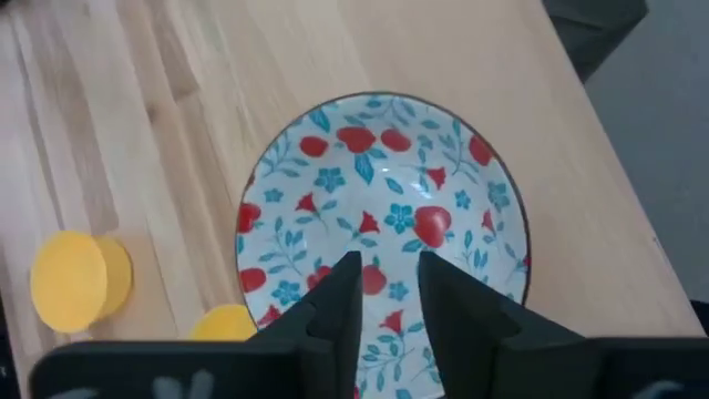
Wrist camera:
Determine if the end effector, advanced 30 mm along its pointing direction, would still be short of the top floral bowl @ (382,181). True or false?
True.
